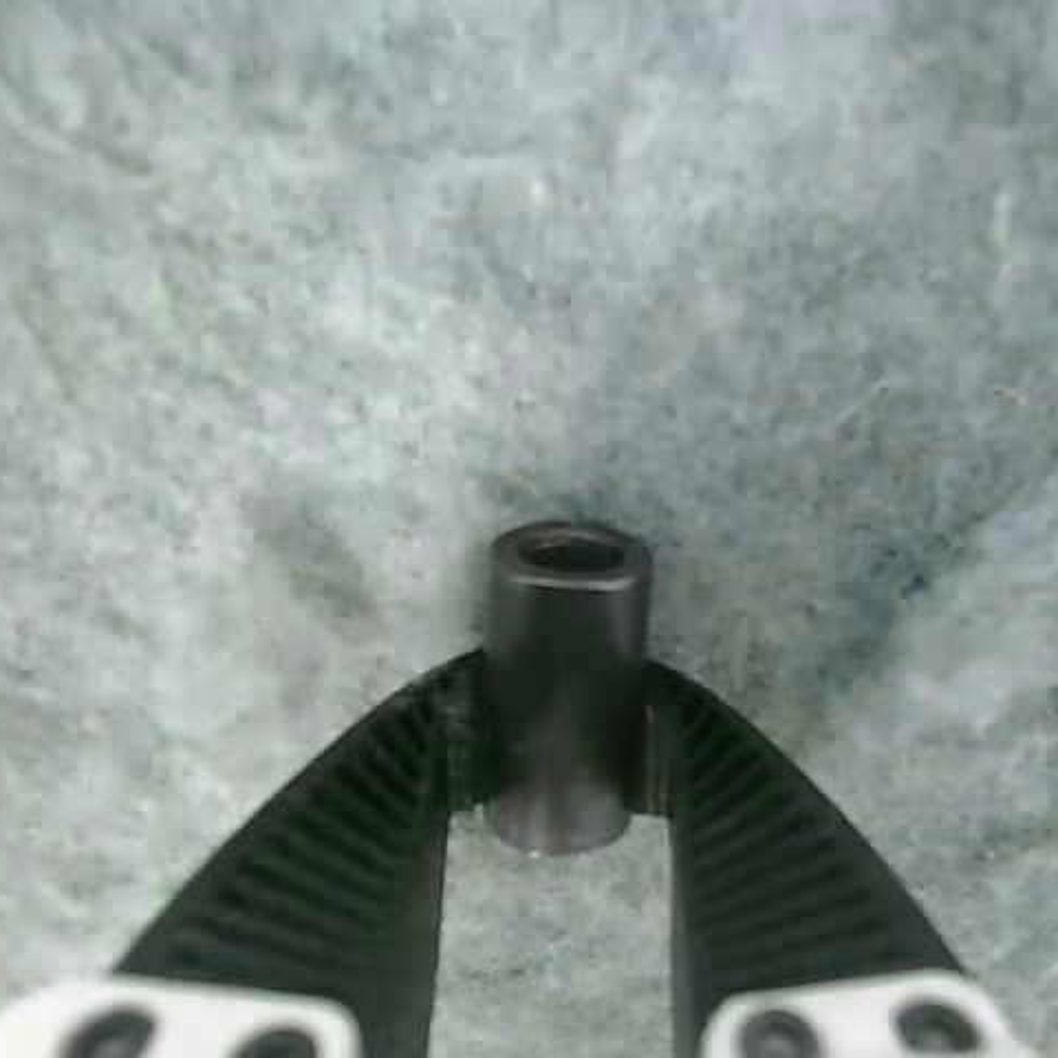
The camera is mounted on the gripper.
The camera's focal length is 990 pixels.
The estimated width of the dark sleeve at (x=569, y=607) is 17 mm.
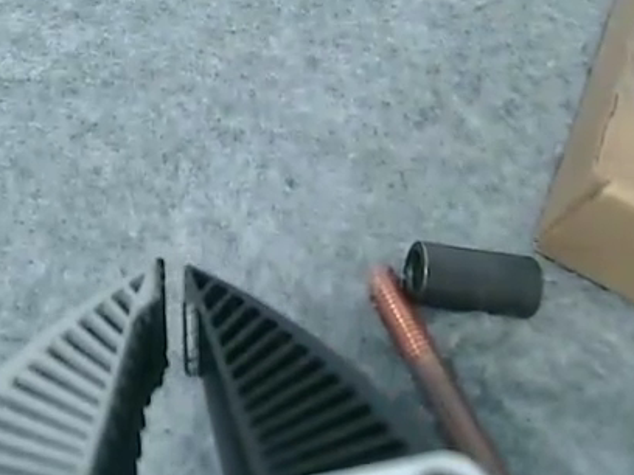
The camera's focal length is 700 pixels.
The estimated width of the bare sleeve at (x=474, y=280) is 17 mm.
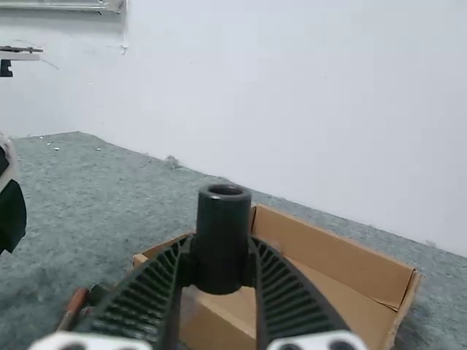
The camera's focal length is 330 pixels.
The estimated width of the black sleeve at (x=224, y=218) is 18 mm.
